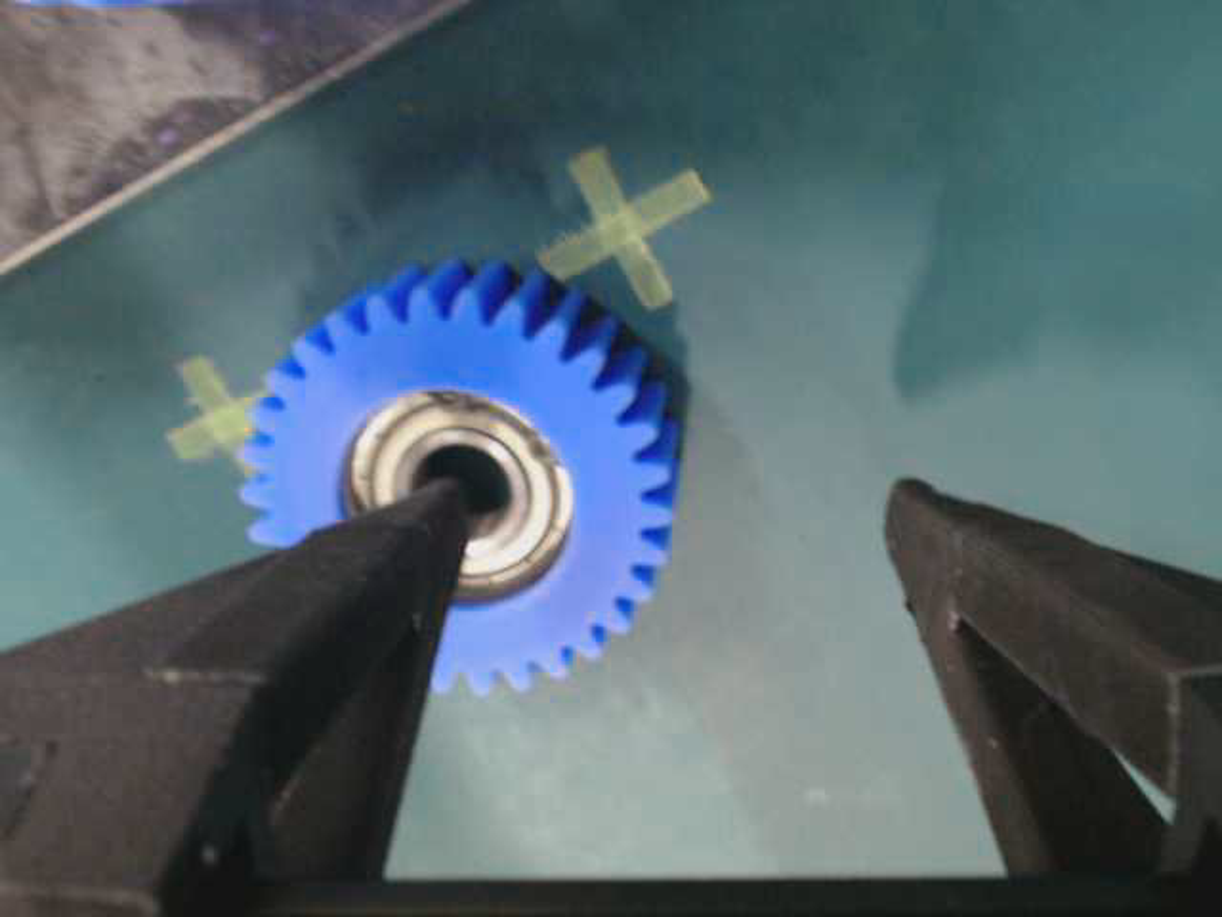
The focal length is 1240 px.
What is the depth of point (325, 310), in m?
0.187
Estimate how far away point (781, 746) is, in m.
0.208
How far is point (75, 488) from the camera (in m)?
0.203
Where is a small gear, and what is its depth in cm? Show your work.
Pixel: (575, 383)
Endpoints: (313, 327), (644, 600)
Apparent size = √((644 - 313)² + (600 - 327)²) = 429 px
Real size ≈ 6.1 cm
Depth = focal length × real size / apparent size = 1240 × 6.1 / 429 = 17.6 cm
